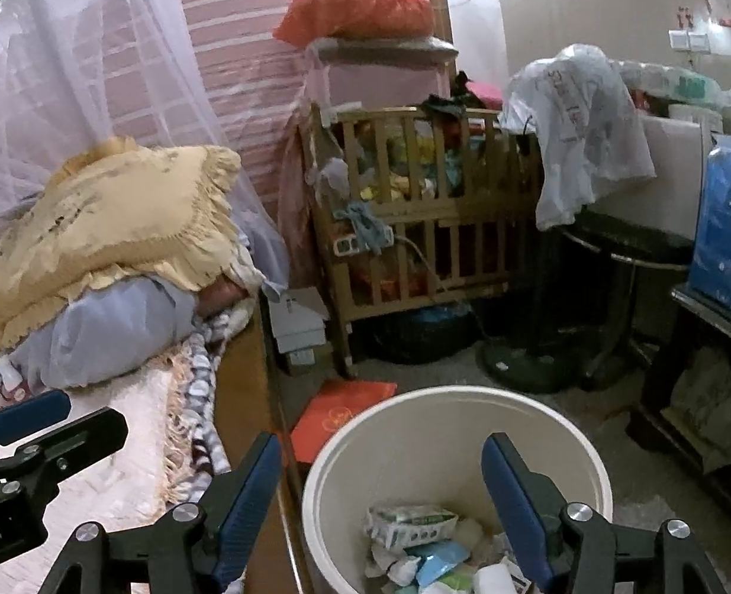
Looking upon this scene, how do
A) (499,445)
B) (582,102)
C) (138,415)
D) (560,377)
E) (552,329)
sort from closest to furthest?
1. (499,445)
2. (138,415)
3. (582,102)
4. (560,377)
5. (552,329)

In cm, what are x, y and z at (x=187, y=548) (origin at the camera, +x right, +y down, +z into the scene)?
(-4.1, 5.5, 6.1)

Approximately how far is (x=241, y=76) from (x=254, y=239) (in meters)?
1.066

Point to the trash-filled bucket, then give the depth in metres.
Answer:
(408,417), 0.375 metres

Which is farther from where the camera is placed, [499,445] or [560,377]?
[560,377]

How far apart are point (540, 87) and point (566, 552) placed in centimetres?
97.7

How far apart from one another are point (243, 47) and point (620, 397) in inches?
78.90

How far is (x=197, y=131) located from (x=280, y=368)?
80.9cm

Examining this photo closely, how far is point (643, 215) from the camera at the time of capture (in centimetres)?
81.0

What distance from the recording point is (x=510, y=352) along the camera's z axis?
45.71 inches

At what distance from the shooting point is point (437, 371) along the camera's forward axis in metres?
1.172

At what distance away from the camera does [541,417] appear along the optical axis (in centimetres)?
32.6

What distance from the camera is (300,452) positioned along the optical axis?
763mm

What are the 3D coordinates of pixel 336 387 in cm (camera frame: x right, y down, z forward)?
(-8.0, 24.8, 98.0)

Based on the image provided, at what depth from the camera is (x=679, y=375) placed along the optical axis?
635mm

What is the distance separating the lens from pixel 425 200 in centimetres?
105.8

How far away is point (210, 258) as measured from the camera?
0.504 metres

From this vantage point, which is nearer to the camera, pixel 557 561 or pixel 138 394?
pixel 557 561
